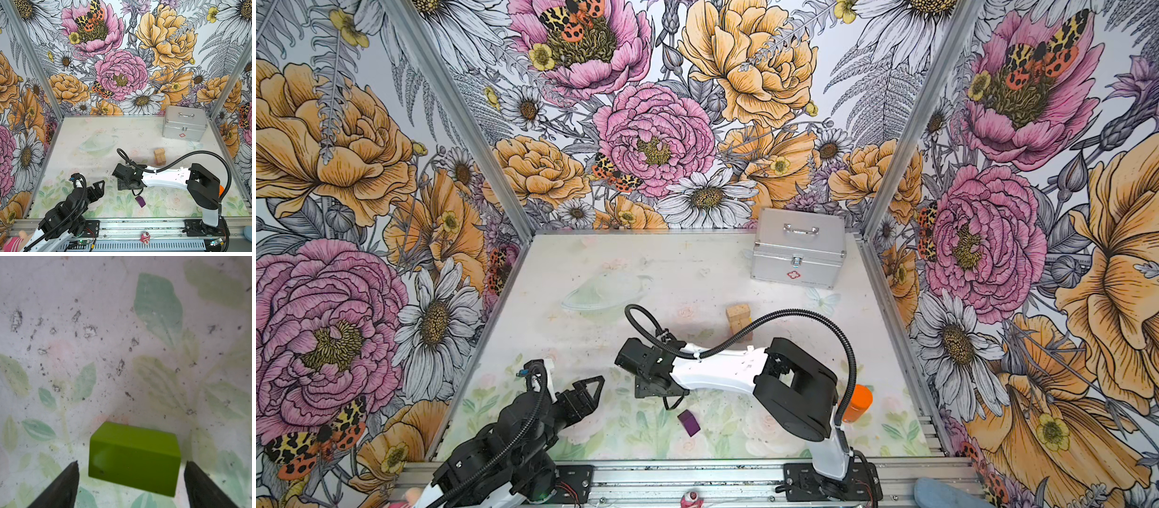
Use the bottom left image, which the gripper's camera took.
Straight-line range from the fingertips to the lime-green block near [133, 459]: 0.7cm.
